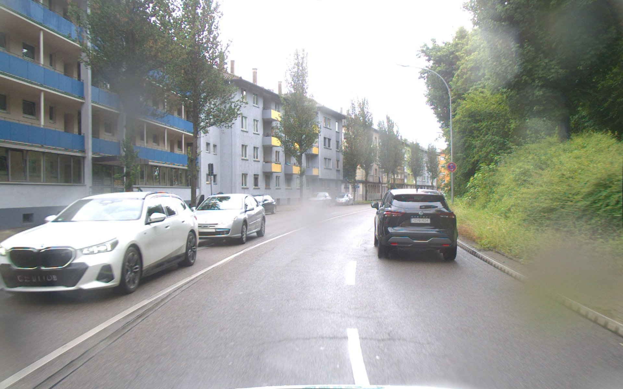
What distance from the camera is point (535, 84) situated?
2239cm

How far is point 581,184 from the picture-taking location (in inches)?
465

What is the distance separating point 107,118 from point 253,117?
23.1 metres

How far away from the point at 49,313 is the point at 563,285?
7.75 m

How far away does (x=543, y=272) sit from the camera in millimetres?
9676

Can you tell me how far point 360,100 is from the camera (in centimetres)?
7861

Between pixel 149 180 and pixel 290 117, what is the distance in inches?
694

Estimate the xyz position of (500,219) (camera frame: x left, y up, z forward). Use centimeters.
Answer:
(-558, -81, 1591)

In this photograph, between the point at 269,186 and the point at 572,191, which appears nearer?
the point at 572,191

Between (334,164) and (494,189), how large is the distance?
53771 millimetres

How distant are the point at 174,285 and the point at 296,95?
4233 cm

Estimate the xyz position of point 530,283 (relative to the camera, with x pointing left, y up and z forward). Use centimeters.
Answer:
(-373, -153, 914)

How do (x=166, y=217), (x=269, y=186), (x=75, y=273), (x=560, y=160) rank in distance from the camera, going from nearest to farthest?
1. (x=75, y=273)
2. (x=166, y=217)
3. (x=560, y=160)
4. (x=269, y=186)

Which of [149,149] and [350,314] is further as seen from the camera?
[149,149]

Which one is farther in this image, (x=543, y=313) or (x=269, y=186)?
(x=269, y=186)

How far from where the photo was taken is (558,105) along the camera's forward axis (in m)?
23.8

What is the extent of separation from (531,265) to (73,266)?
26.5 feet

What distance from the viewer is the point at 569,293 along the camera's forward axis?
785cm

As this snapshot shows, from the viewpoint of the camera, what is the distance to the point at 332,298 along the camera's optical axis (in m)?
7.90

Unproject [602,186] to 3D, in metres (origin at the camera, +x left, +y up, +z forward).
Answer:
(-5.98, 0.10, 10.95)

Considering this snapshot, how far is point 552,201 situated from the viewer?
1299 cm

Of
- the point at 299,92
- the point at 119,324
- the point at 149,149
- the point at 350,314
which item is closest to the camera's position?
the point at 119,324

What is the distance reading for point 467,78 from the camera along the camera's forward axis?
149 ft
